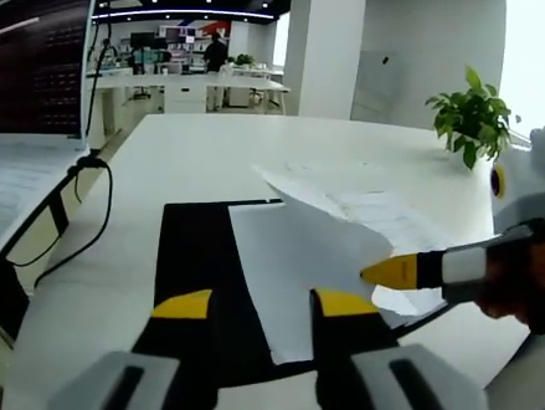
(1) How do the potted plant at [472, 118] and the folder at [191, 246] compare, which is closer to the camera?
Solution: the folder
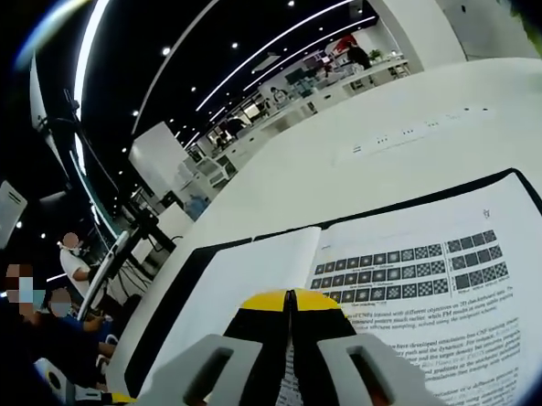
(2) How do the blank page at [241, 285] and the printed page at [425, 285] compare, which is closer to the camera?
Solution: the printed page
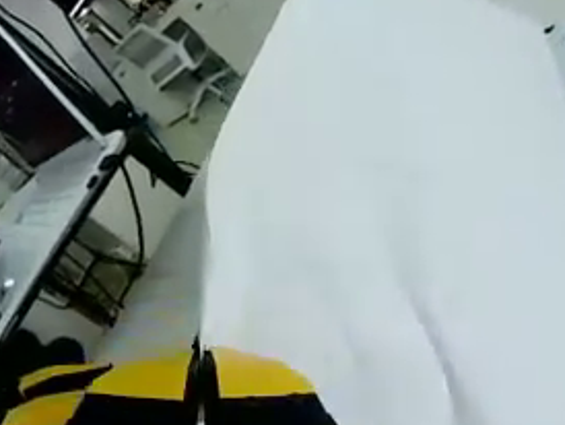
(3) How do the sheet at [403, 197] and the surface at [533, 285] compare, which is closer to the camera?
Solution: the surface at [533, 285]
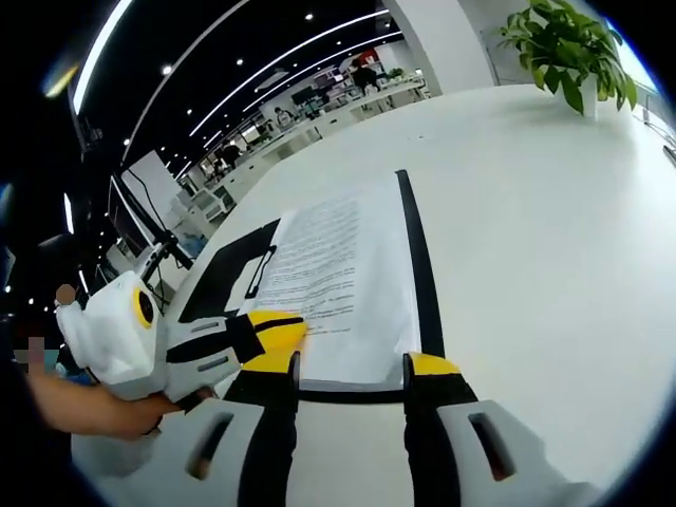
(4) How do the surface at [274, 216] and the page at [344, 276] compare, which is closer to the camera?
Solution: the page at [344, 276]
